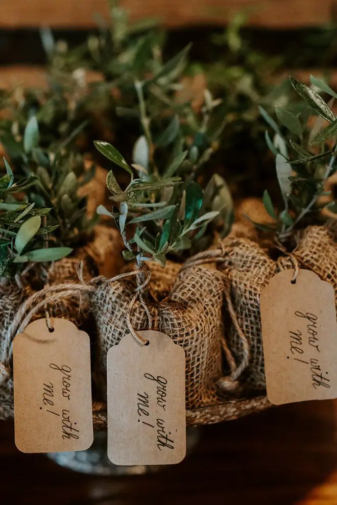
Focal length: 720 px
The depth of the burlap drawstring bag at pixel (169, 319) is 502 mm.
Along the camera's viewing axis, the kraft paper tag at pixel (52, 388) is 506 mm out.
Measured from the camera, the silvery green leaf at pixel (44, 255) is 493 mm away.
